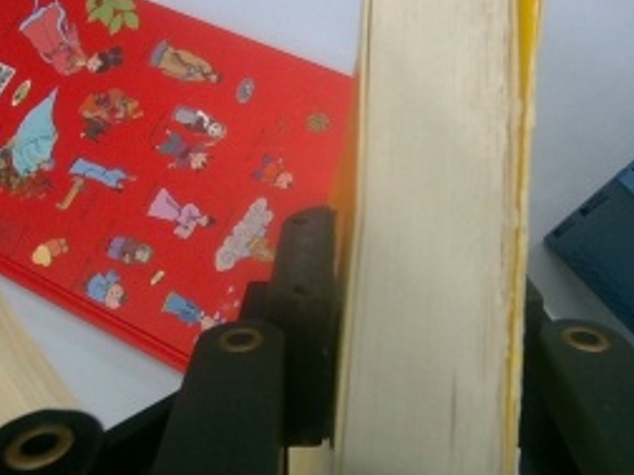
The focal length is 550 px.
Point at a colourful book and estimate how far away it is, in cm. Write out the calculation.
Pixel: (116, 144)
Endpoints: (41, 292), (189, 16)
Size in the image = √((189 − 41)² + (292 − 16)²) = 313 px
Physical size ≈ 17.2 cm
Distance = focal length × physical size / size in the image = 550 × 17.2 / 313 = 30.2 cm
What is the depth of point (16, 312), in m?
0.29
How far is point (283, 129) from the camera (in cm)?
29.1
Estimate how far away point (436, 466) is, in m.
0.07
